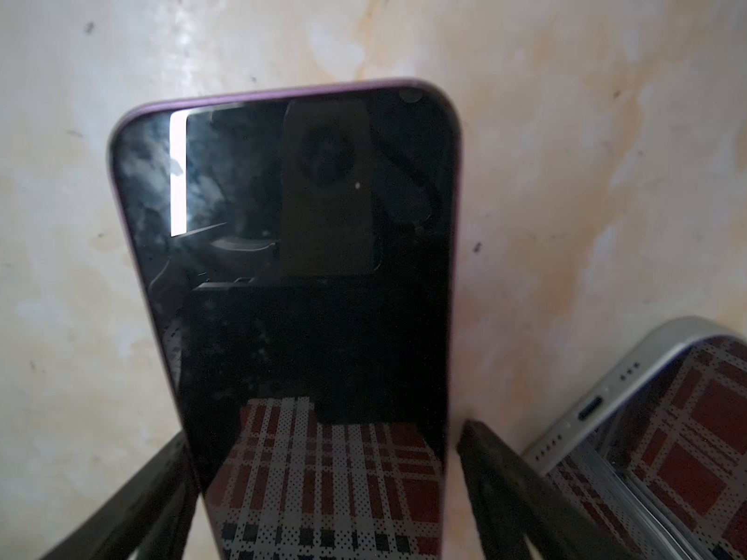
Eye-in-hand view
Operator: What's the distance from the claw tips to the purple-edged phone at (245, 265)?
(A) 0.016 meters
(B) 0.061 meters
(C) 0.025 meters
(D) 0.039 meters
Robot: (B) 0.061 meters
